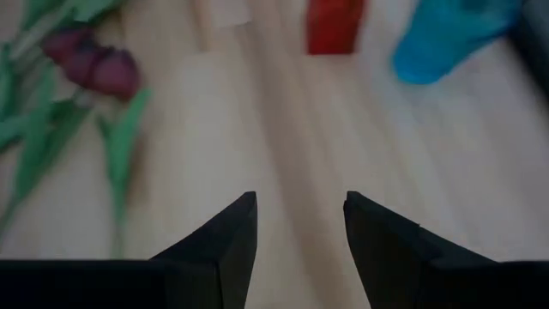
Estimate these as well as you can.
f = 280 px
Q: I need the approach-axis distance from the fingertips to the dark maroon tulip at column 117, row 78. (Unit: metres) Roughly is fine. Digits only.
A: 0.16
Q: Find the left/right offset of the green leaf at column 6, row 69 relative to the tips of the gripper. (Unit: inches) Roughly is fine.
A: 11 left
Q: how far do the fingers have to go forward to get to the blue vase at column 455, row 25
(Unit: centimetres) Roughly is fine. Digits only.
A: 12
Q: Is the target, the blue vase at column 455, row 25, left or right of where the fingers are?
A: right
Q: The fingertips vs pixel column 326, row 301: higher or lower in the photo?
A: Higher.
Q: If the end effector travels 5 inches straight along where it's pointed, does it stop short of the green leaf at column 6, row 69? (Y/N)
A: Y.
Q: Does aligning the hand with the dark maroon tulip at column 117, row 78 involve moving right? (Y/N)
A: N.
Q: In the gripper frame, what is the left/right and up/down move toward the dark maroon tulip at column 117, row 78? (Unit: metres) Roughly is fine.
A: 0.15 left, 0.03 up
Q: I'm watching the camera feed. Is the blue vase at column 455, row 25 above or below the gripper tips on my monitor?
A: Above.
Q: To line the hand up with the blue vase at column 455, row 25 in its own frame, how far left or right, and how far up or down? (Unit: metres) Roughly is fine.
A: 0.12 right, 0.07 up
